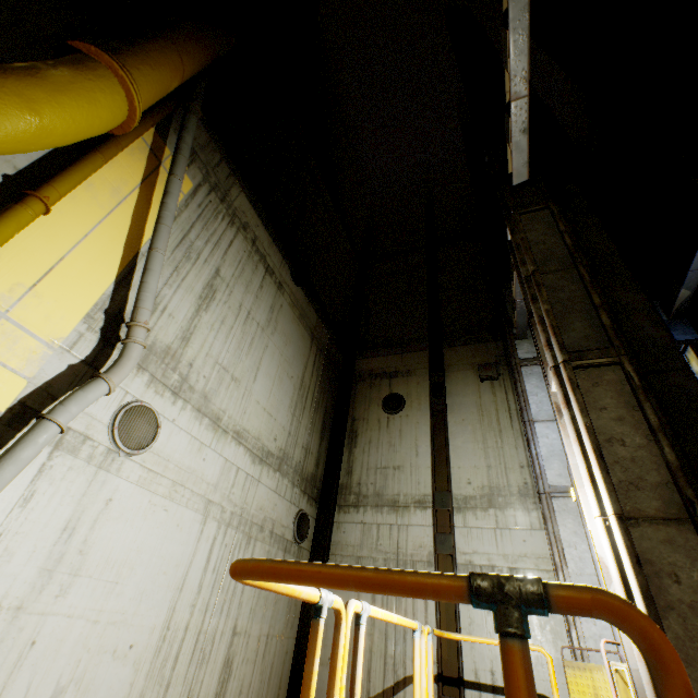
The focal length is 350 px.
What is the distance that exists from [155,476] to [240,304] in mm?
4116

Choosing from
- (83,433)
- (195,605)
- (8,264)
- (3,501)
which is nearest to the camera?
(3,501)

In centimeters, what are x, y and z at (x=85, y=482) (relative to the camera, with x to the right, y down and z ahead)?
(-351, 178, 464)

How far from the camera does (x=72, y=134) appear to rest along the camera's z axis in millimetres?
3957

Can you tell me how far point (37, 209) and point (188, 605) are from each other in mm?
6285

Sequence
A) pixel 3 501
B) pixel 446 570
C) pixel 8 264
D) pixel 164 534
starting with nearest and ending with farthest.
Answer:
1. pixel 3 501
2. pixel 8 264
3. pixel 164 534
4. pixel 446 570

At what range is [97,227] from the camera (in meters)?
5.28

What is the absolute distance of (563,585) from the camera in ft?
3.28

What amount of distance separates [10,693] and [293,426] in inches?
259

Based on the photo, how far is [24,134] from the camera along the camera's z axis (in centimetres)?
356

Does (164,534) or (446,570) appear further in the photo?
(446,570)

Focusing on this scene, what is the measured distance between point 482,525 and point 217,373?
7429 millimetres

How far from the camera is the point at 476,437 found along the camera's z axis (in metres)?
10.3

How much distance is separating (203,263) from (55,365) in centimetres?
352

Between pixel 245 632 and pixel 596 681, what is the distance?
599 cm

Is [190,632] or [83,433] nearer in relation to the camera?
[83,433]

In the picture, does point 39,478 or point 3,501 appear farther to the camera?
point 39,478

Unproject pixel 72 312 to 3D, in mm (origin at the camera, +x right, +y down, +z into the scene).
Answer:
(-3788, -501, 4781)

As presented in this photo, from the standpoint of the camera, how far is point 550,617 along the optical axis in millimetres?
7324

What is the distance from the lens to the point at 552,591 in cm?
99

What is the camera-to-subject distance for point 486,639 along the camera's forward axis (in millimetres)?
5195

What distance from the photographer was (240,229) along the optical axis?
28.5ft

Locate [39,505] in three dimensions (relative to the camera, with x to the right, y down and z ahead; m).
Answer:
(-3.68, 1.86, 4.15)
